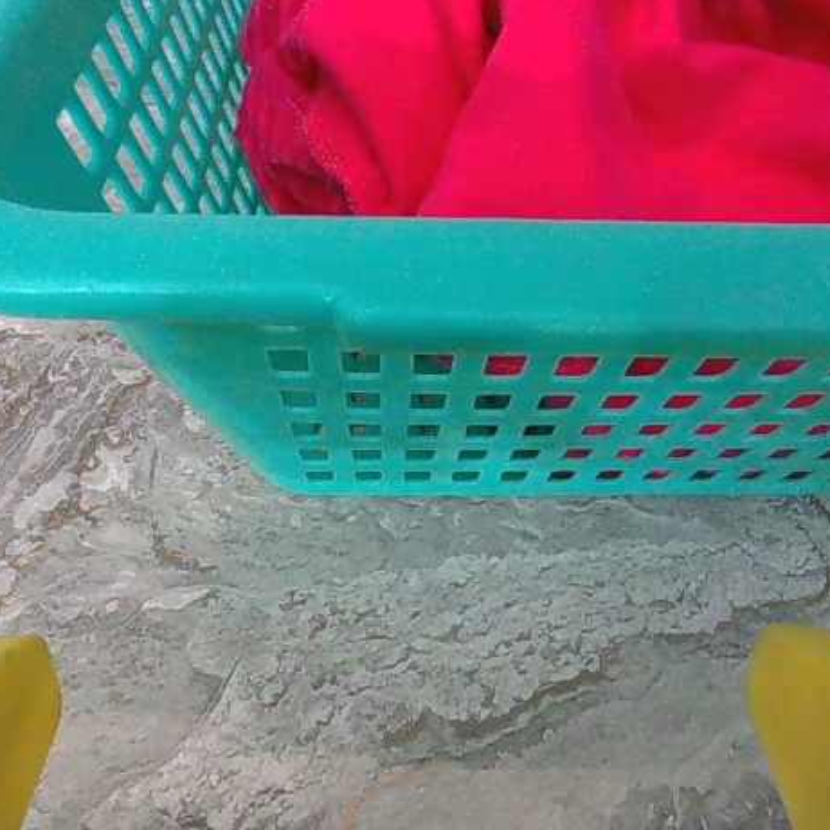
Straight-line range from the fingertips to the red t-shirt near x=631, y=92: 127 mm.
To aim the arm at the teal basket near x=357, y=283, jog it 5 mm left and 53 mm up.
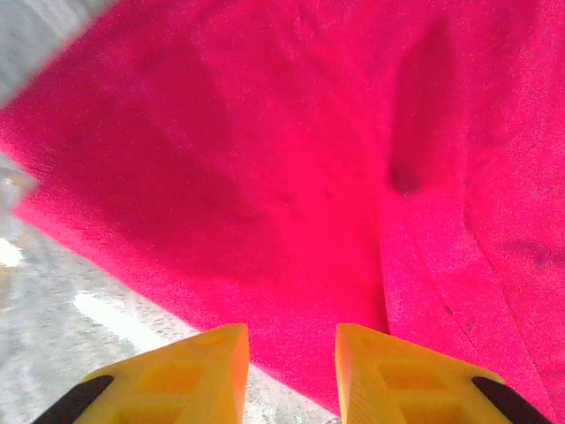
Straight-line range from the fingertips to the t-shirt near x=291, y=177: 62 mm.
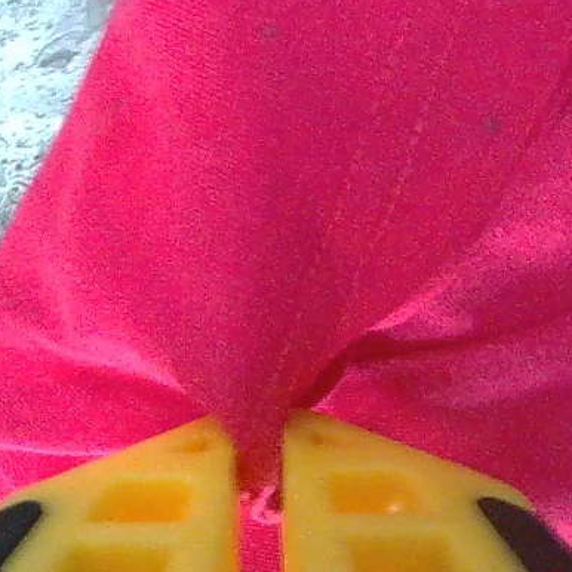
Straight-line range from the fingertips to the shirt near x=371, y=131: 53 mm.
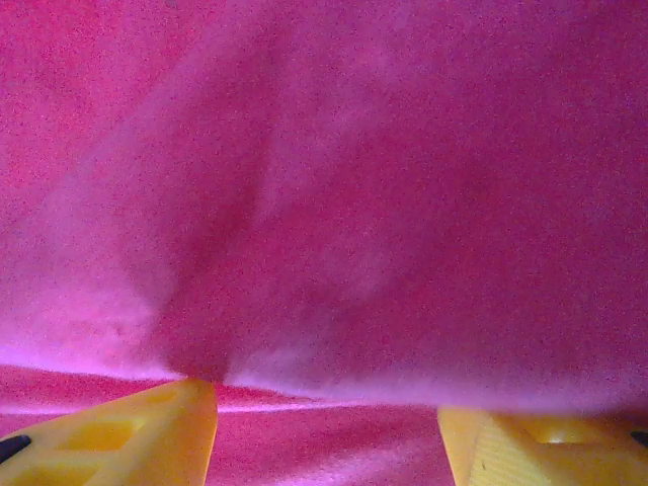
Straight-line range from the fingertips to the cloth near x=345, y=203: 46 mm.
